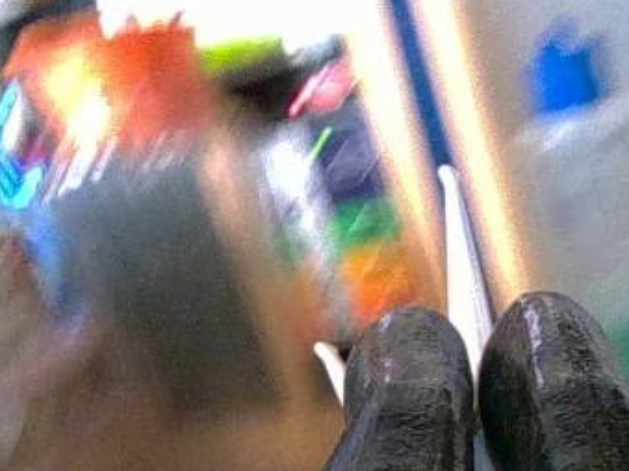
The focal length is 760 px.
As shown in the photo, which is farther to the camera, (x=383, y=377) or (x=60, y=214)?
(x=60, y=214)

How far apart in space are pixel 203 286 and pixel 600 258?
0.167 m

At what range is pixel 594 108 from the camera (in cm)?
29.8

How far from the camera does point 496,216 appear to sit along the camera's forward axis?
31.6 centimetres

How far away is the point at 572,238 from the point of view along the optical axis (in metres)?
0.300

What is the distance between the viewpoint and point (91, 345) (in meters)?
0.316

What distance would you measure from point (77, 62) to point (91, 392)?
127 mm

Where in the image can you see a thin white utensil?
[462, 254]

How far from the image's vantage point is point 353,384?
0.276 feet

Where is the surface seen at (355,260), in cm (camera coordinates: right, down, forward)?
(1.9, 1.2, 34.3)

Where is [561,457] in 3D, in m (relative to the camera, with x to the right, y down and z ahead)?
(0.022, 0.020, 0.063)

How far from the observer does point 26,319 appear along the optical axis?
0.305 meters

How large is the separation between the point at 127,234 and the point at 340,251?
0.093m

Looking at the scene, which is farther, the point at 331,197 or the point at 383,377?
the point at 331,197

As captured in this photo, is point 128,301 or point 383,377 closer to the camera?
point 383,377

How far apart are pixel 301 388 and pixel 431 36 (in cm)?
16.5

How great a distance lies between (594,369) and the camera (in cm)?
7.4

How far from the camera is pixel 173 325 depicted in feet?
1.052
